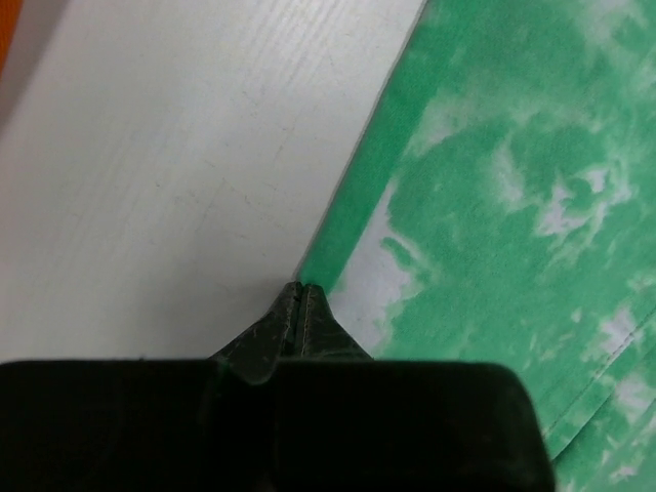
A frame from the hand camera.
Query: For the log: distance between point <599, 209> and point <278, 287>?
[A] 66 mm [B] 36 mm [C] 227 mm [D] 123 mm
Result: [D]
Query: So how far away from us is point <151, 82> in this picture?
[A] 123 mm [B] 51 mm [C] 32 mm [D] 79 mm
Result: [A]
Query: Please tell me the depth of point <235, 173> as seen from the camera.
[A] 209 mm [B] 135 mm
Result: [B]
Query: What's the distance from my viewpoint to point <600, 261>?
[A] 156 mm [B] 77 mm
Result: [A]
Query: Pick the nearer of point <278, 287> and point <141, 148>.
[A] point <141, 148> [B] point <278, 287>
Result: [A]
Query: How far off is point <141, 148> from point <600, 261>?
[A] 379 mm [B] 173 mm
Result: [B]
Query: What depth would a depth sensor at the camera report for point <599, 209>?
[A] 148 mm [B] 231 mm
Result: [A]
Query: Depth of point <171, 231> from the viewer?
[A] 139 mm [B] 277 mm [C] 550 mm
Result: [A]
